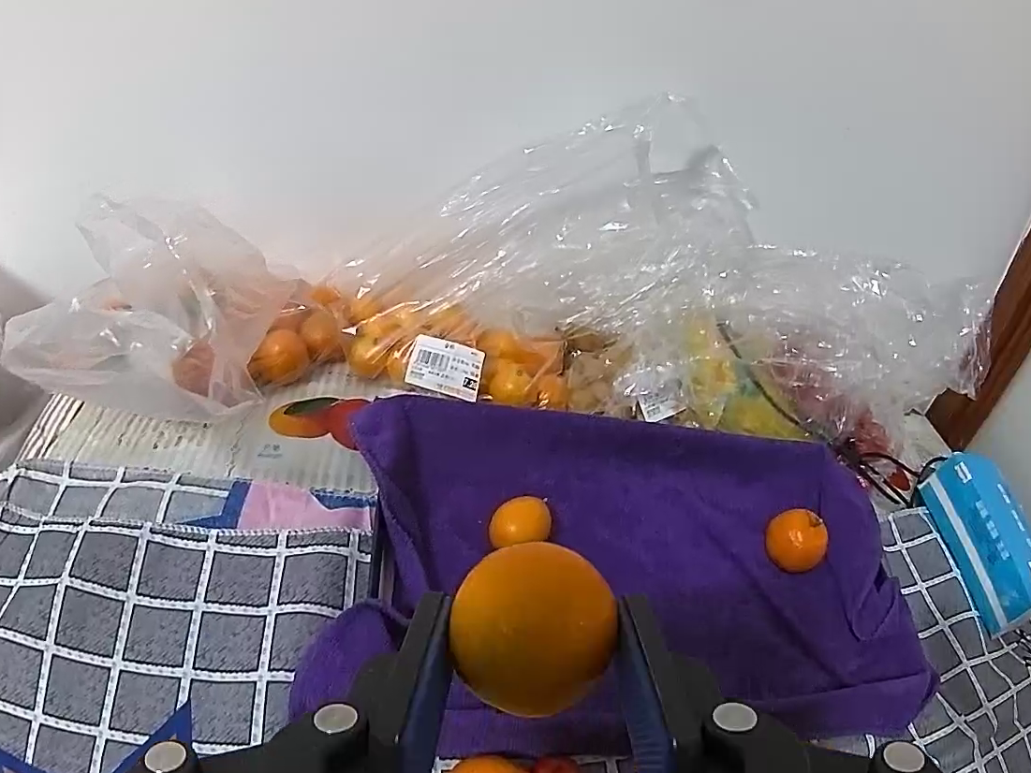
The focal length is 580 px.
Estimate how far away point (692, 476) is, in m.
0.40
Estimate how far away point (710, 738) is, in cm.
7.1
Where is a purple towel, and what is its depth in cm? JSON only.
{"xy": [670, 512], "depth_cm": 37.8}
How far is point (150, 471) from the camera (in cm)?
30.5
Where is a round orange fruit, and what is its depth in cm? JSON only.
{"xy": [534, 625], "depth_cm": 10.0}
